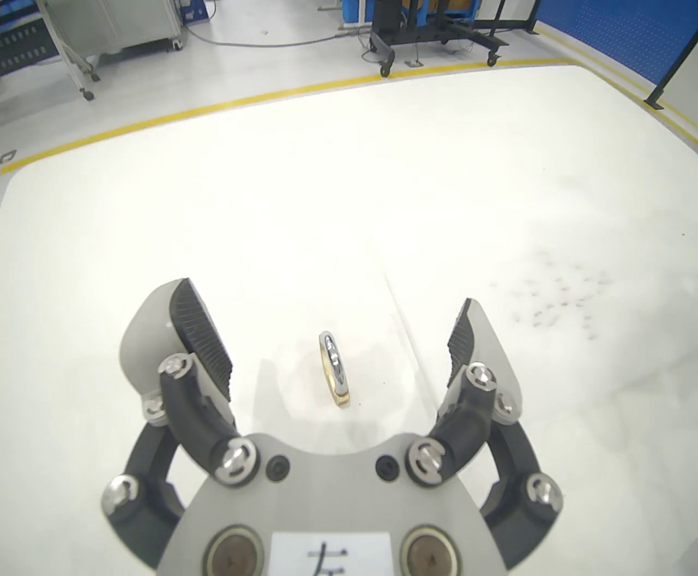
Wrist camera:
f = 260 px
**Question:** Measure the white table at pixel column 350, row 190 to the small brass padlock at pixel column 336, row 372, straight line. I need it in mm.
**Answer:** 208 millimetres

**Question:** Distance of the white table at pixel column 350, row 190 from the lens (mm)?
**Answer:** 281 millimetres

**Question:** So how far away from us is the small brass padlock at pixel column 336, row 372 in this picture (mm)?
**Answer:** 139 millimetres

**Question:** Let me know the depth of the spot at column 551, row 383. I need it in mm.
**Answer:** 193 millimetres

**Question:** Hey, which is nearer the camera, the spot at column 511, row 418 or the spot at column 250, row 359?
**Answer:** The spot at column 511, row 418

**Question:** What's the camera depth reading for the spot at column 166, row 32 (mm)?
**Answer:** 2095 millimetres

